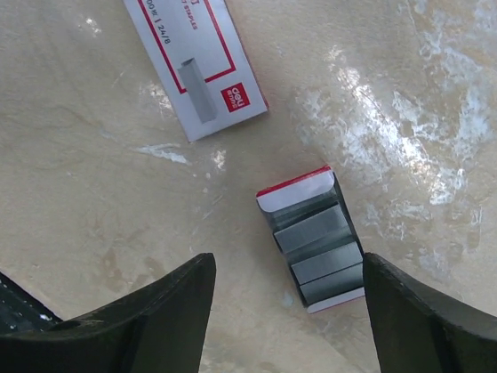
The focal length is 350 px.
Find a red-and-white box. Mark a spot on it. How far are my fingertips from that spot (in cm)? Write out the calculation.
Where the fingertips would meet: pixel (288, 261), depth ≈ 14.9 cm
Red-and-white box: pixel (190, 39), depth ≈ 14.5 cm
Forward = object depth − fingertip depth = 14.5 − 14.9 = -0.4 cm
Right of the fingertips ≈ -4.1 cm
Down from the fingertips ≈ -9.3 cm
Total distance = √(forward² + right² + down²) = √((-0.4)² + (-4.1)² + (-9.3)²) = 10.2 cm
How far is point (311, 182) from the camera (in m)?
0.165
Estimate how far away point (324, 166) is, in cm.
17.3
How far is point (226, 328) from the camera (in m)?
0.205
